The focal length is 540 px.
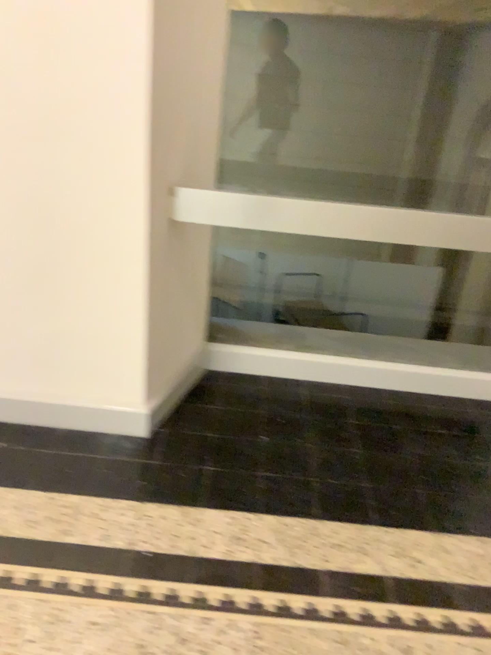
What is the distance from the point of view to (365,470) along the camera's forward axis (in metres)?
2.11

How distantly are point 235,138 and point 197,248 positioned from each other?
485 millimetres

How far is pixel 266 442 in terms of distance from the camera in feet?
7.27

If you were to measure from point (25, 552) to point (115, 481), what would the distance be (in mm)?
385

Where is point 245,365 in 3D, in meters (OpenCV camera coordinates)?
(-0.01, 0.20, 2.65)

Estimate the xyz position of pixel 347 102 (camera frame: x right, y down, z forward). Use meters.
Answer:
(0.41, -0.90, 2.18)

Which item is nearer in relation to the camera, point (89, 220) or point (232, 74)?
point (89, 220)

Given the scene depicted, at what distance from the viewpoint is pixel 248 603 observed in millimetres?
1539

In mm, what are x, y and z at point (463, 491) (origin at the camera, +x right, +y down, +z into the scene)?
(814, 623, 2043)

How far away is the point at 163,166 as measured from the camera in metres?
1.87

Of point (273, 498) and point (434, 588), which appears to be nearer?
point (434, 588)

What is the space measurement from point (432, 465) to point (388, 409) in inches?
15.7

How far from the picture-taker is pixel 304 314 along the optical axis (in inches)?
113

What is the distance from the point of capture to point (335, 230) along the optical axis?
197 cm

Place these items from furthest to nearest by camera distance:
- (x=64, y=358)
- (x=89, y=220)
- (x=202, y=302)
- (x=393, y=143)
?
(x=202, y=302)
(x=393, y=143)
(x=64, y=358)
(x=89, y=220)

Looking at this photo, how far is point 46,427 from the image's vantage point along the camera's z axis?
2160mm

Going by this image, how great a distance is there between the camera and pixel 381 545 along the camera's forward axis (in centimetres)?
178

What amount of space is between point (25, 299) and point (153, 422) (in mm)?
685

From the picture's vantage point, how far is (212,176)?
2273mm

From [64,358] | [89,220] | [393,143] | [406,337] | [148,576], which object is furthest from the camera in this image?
[406,337]

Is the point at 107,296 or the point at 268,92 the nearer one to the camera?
the point at 107,296

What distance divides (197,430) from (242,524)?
0.54 meters

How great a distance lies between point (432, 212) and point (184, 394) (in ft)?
4.21
